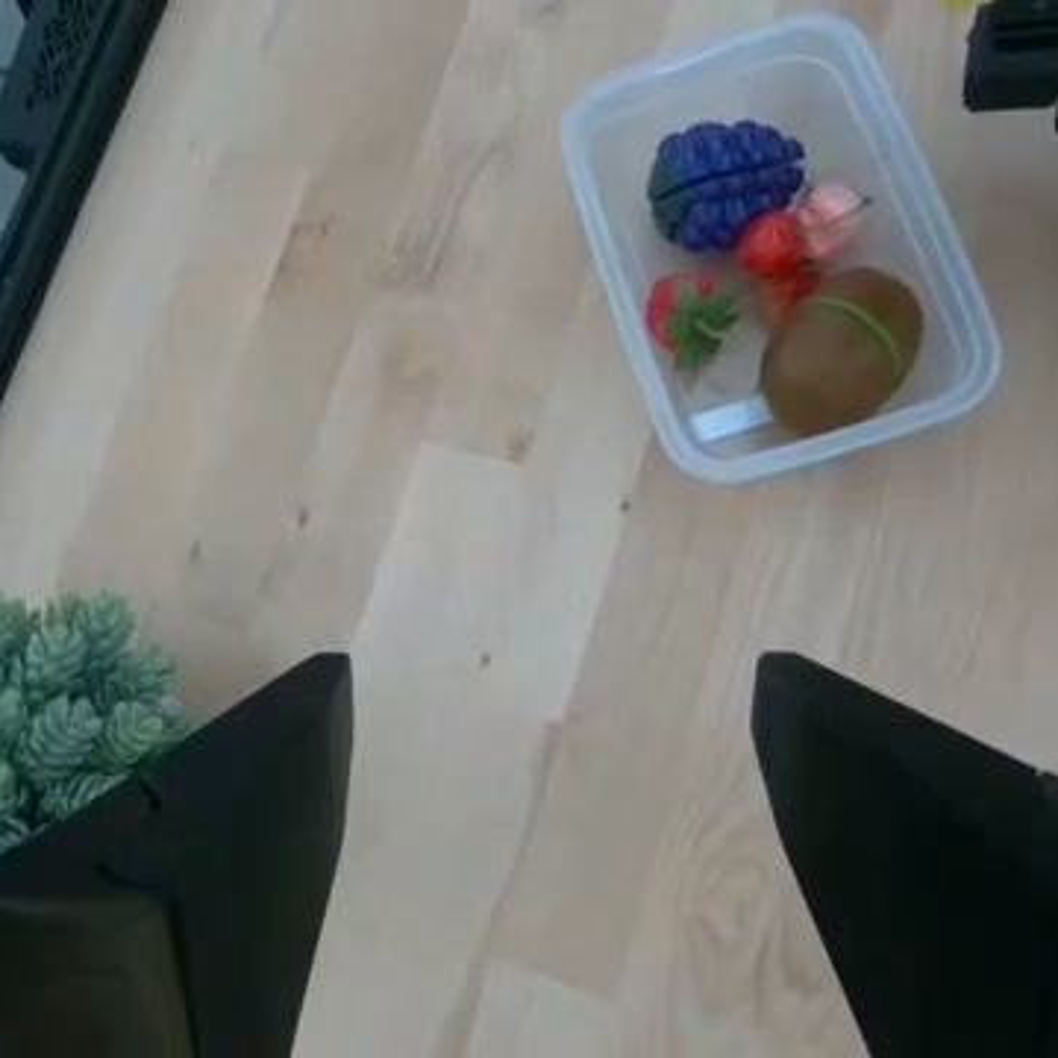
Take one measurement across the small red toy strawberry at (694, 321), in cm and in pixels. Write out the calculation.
Actual span ≈ 3.8 cm
Opposite edges: (662, 276), (717, 352)
Span in pixels = √((717 − 662)² + (352 − 276)²) = 94 px
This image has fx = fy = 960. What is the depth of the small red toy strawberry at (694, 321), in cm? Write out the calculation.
Depth = focal length × actual span / span in pixels = 960 × 3.8 / 94 = 38.8 cm
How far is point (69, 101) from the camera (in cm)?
46.0
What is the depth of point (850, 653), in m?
0.364
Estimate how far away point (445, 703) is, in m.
0.388
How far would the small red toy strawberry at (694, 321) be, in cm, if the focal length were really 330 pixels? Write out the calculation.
Depth = focal length × actual span / span in pixels = 330 × 3.8 / 94 = 13.3 cm
